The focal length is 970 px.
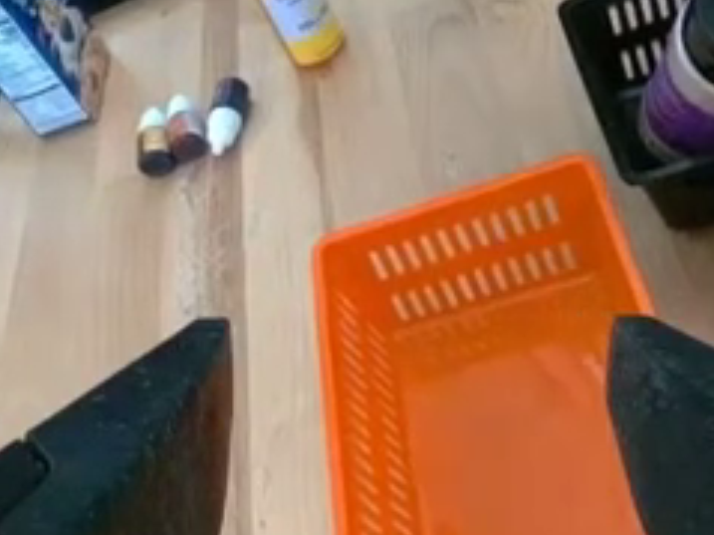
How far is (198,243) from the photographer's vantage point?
48.9 cm

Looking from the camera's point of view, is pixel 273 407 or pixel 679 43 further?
pixel 273 407

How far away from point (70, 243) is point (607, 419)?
309 millimetres

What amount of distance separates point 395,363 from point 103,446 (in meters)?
0.325

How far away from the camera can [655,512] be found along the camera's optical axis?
98mm

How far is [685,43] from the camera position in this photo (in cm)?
31.1

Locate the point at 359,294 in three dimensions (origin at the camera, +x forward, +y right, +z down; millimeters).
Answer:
(387, 1, 10)

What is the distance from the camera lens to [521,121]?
1.491 ft

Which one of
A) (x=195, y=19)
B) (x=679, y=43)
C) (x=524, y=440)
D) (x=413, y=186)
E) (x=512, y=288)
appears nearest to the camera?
(x=679, y=43)

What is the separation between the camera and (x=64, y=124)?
583mm

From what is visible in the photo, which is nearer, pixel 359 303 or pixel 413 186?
pixel 359 303

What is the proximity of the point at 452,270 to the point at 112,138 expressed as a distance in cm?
27.0

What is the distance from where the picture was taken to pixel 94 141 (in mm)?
573

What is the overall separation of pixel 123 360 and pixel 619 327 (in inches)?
15.07

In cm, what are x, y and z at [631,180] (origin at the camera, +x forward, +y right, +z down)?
(34.6, 9.7, -3.1)

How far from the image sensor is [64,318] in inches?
19.40

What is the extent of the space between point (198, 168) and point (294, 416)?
6.88 inches

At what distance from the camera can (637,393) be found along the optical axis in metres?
0.100

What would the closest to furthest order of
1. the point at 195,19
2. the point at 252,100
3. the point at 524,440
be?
the point at 524,440 → the point at 252,100 → the point at 195,19

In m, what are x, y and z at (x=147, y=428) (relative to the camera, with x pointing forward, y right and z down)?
(0.077, -0.017, 0.013)

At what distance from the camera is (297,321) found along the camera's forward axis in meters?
0.435

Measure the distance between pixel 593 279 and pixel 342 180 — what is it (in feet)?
0.469
